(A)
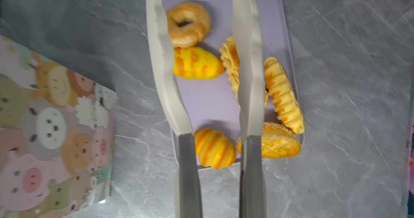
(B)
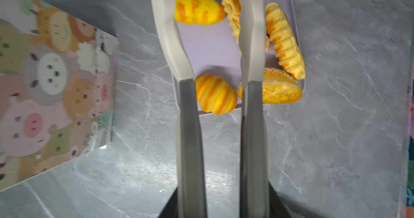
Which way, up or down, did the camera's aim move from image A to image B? Down.
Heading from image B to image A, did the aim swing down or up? Up.
